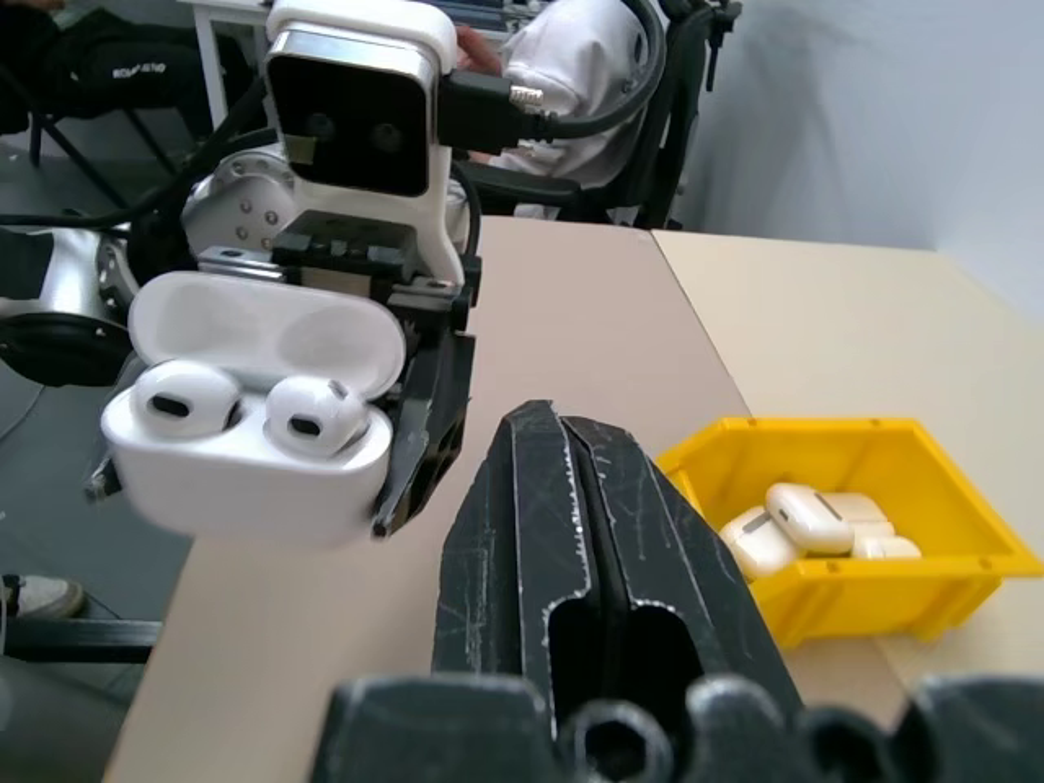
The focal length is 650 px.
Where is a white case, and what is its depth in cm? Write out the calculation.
Position in the image: (225, 485)
Endpoints: (230, 535), (269, 284)
Size in pixels = √((269 − 230)² + (535 − 284)²) = 254 px
Physical size ≈ 5.3 cm
Depth = focal length × physical size / size in pixels = 650 × 5.3 / 254 = 13.6 cm
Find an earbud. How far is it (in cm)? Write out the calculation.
Position in the image: (317, 415)
Endpoints: (267, 409), (365, 425)
Size in pixels = √((365 − 267)² + (425 − 409)²) = 99 px
Physical size ≈ 1.9 cm
Depth = focal length × physical size / size in pixels = 650 × 1.9 / 99 = 12.5 cm
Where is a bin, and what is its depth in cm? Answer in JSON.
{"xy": [889, 460], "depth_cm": 37.6}
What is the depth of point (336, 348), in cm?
13.6
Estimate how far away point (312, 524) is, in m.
0.133
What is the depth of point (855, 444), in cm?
36.8
